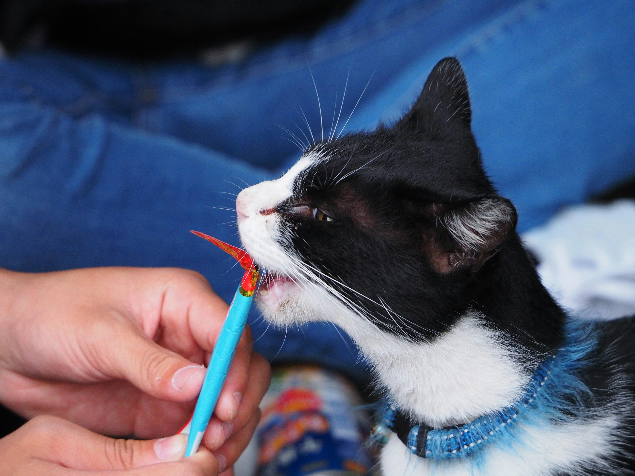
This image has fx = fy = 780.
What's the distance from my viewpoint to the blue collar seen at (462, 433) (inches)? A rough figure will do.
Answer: 10 in.
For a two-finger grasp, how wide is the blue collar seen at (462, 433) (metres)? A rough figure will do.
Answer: 0.01 m.
